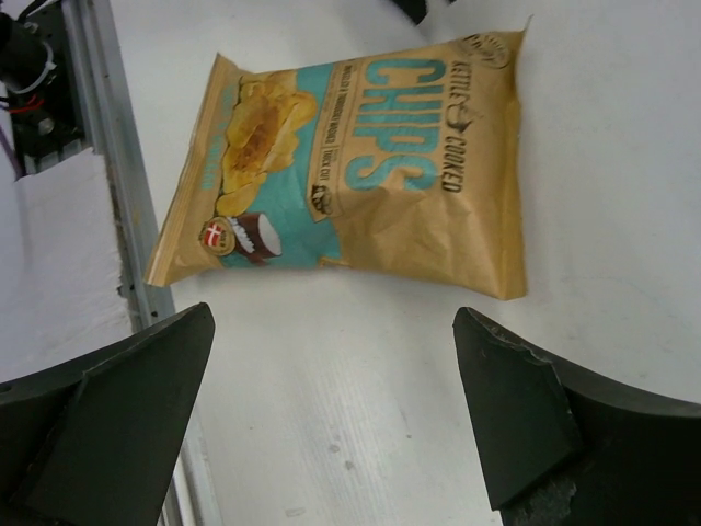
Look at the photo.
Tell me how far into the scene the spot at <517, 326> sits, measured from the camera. Around 301 mm
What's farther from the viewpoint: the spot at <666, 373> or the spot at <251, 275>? The spot at <251, 275>
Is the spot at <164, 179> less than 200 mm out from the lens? No
